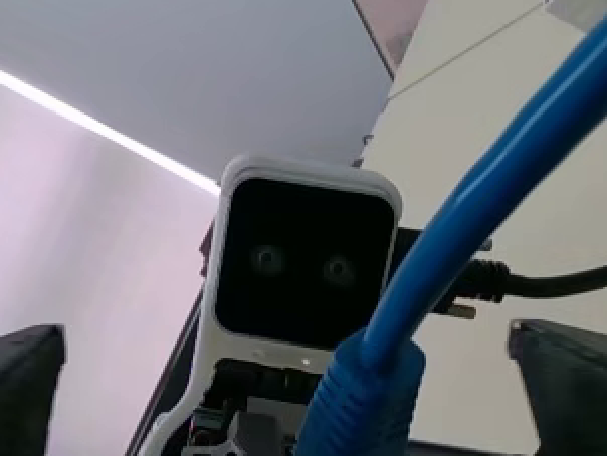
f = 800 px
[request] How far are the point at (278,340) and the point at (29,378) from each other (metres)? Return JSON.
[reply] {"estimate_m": 0.116}
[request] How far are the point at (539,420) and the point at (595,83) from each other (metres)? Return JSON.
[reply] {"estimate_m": 0.046}
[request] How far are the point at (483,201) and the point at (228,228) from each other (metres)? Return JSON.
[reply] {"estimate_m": 0.126}
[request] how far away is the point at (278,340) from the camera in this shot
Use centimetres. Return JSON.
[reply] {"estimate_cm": 19.7}
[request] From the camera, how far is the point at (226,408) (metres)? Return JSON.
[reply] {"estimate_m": 0.182}
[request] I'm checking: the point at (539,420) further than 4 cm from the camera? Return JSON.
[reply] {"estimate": true}
